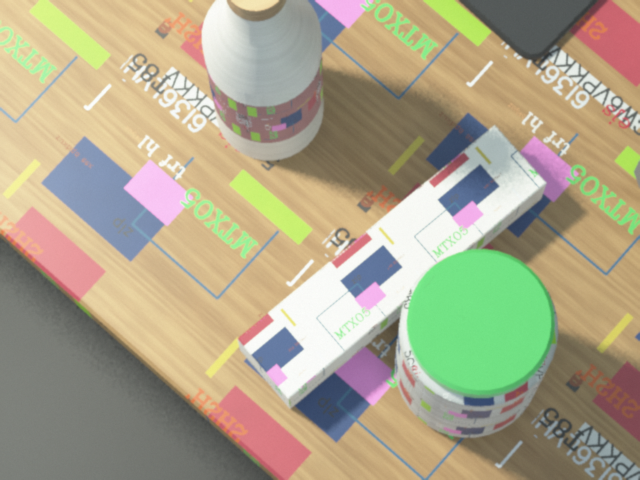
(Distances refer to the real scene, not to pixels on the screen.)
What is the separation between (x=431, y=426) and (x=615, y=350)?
0.11m

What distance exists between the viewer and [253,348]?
132.3 cm

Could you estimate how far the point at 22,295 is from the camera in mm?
1990

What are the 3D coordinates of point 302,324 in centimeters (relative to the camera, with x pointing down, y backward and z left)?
(4.5, -132.5, 0.9)

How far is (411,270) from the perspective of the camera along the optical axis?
133.1cm

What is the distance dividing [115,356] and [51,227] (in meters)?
0.61

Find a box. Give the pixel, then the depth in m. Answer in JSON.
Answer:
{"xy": [389, 266], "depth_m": 1.331}

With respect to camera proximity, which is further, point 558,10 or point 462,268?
point 558,10

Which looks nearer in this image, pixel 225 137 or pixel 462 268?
pixel 462 268

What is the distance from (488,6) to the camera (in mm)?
1393

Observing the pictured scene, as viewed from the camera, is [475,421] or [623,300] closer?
[475,421]

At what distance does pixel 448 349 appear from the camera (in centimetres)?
121.6

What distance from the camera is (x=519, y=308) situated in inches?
48.02

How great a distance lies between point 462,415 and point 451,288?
0.08 metres

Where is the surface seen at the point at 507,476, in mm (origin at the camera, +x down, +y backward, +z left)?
(127, -1347, -101)

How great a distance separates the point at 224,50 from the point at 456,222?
0.18 meters

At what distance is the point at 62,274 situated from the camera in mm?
1372

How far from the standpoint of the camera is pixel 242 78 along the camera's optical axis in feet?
4.07
